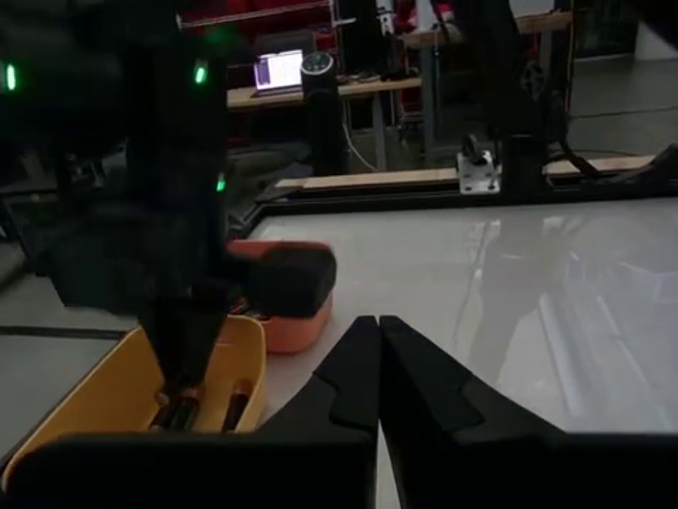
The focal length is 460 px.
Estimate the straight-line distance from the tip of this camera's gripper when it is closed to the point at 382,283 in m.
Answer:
0.355

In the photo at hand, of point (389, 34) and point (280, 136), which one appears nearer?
point (389, 34)

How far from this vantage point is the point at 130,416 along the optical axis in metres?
0.319

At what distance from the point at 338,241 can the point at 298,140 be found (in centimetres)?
273.6

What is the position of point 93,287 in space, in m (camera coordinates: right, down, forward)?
(-0.111, 0.015, 0.204)

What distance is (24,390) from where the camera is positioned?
1.703m

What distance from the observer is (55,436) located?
0.262 m

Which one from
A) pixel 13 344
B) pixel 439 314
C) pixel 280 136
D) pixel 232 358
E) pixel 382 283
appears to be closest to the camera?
pixel 232 358

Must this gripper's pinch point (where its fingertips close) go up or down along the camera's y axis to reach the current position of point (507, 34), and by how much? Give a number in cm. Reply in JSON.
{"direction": "up", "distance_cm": 25.3}

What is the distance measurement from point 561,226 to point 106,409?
0.480 metres

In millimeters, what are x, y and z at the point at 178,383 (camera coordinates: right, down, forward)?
(-107, 86, 303)

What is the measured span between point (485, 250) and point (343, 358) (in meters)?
0.440

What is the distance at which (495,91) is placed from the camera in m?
0.520

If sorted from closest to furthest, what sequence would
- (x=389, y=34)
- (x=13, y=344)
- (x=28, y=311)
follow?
1. (x=13, y=344)
2. (x=28, y=311)
3. (x=389, y=34)

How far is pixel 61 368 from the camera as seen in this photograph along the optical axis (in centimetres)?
181.0

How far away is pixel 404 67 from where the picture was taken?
2760mm

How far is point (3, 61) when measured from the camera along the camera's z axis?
0.177 m

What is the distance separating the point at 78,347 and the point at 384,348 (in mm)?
2194

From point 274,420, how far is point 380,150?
309.4 cm

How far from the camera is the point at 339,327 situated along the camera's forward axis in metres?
0.403

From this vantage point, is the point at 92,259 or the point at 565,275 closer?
the point at 92,259

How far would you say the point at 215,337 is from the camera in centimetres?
28.4

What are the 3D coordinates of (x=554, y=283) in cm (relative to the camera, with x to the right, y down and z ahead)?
(19.8, 2.7, 42.2)

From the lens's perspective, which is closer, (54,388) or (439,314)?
(439,314)

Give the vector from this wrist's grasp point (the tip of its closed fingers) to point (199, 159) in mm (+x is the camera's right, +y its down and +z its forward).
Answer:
(-82, -71, 132)

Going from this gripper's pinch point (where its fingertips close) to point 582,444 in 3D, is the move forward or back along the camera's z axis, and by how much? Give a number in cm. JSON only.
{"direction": "back", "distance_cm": 7.5}

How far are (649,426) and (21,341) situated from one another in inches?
94.73
